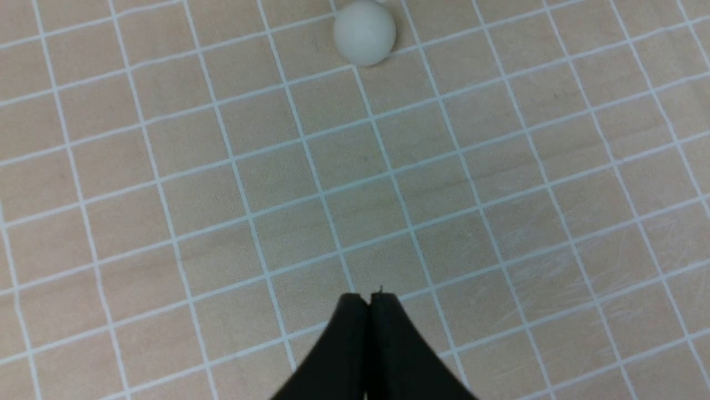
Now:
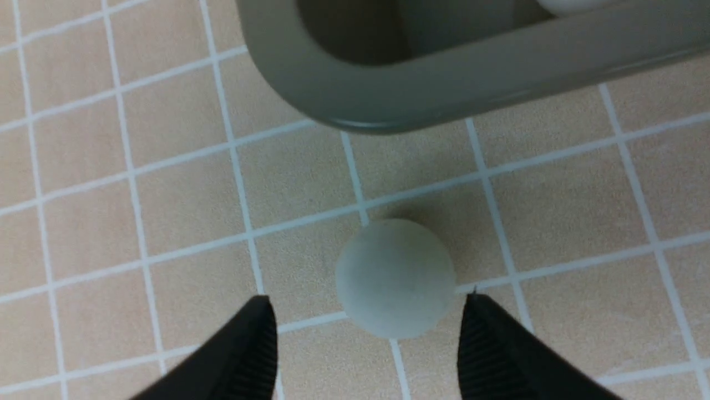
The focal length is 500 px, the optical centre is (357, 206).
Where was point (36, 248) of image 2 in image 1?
[115, 44]
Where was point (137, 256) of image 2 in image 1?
[193, 46]
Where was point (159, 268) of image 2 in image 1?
[210, 52]
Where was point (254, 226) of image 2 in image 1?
[271, 26]
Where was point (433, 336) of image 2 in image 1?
[381, 76]
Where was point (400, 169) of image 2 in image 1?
out of view
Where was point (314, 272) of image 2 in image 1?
[311, 49]
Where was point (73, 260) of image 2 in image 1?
[146, 50]
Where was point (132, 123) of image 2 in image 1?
out of view
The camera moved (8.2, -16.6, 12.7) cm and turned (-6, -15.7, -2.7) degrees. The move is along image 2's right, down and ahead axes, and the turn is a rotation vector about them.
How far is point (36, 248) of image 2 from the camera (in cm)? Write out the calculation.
Match in image 1: (115, 44)
Lens distortion: small
Corrected for the turn = (115, 44) rotated by (6, 15.7, 2.7) degrees = (270, -7)
Disparity in y = -7 - 248 = -255 px
Pixels from centre = -7 - 206 = -213 px
Depth = (focal length * move down - pixels from centre * move ahead) / disparity = (500 * (-16.6) - (-213) * 12.7) / (-255) = (-8300 - (-2705.1)) / (-255) = -5594.9 / (-255) = 21.9 cm
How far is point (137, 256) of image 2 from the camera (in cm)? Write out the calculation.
Match in image 1: (193, 46)
Lens distortion: small
Corrected for the turn = (193, 46) rotated by (6, 15.7, 2.7) degrees = (341, -9)
Disparity in y = -9 - 256 = -265 px
Pixels from centre = -9 - 206 = -215 px
Depth = (focal length * move down - pixels from centre * move ahead) / disparity = (500 * (-16.6) - (-215) * 12.7) / (-265) = (-8300 - (-2730.5)) / (-265) = -5569.5 / (-265) = 21.0 cm
